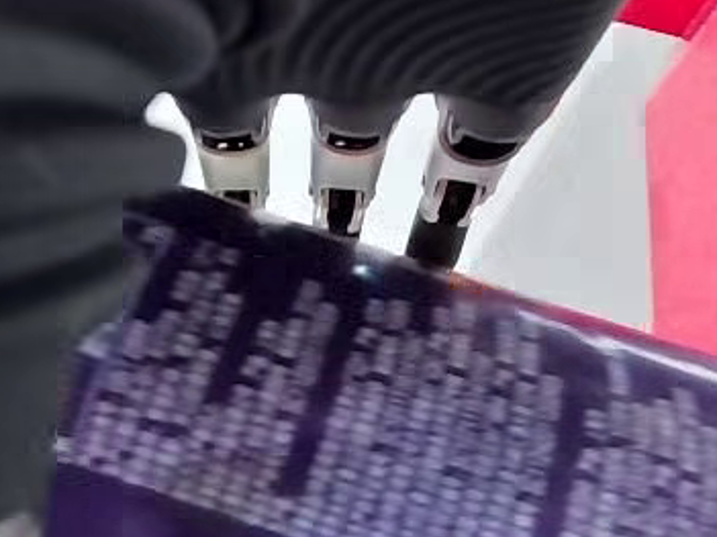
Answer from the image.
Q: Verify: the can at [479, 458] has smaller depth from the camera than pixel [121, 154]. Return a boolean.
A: false
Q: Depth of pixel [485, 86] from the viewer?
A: approximately 9.4 centimeters
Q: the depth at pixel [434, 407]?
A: approximately 9.2 centimeters
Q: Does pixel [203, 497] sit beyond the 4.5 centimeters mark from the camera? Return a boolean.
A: true
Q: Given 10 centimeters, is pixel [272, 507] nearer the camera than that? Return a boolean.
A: true
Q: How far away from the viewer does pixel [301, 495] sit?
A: approximately 8.0 centimeters
